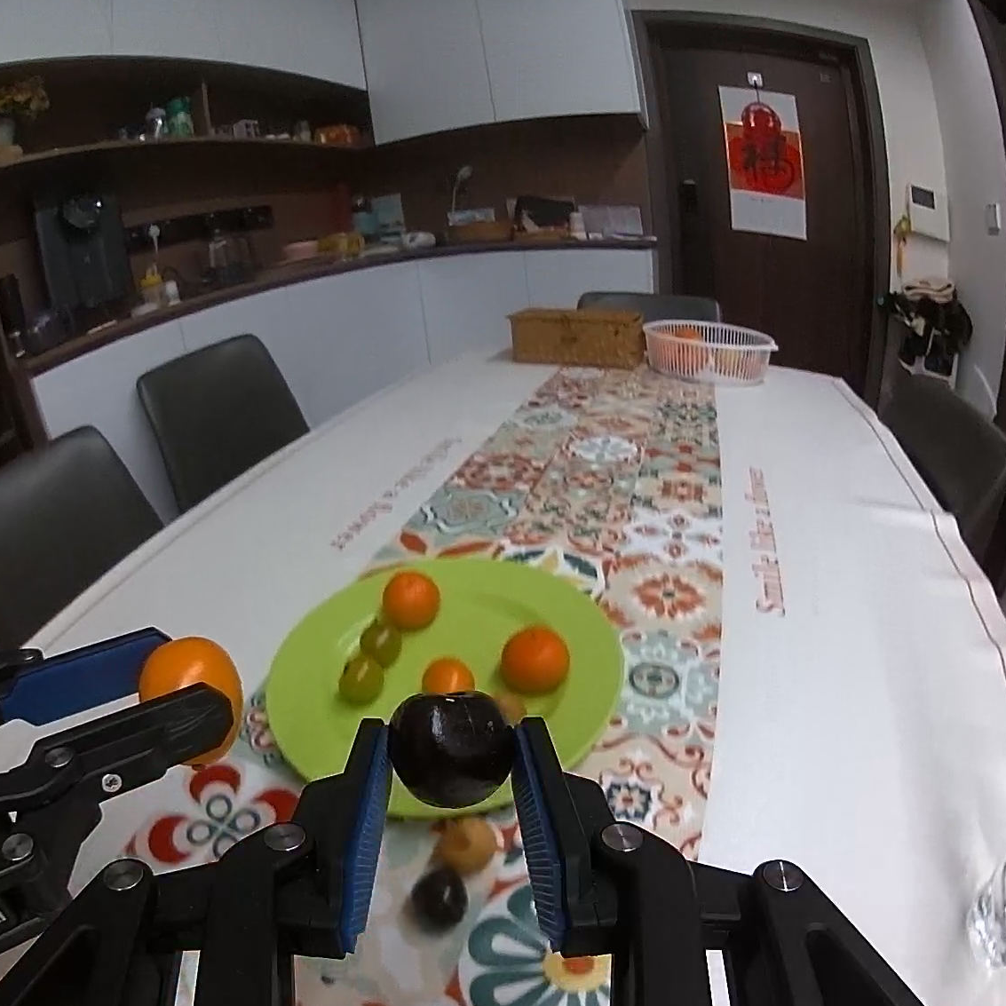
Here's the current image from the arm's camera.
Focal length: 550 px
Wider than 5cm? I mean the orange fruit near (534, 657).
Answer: No.
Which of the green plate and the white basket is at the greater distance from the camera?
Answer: white basket
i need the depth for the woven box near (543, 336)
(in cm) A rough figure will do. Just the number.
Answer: 98
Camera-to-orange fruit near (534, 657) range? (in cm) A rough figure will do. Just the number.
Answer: 31
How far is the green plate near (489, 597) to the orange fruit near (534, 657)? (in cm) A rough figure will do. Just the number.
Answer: 9
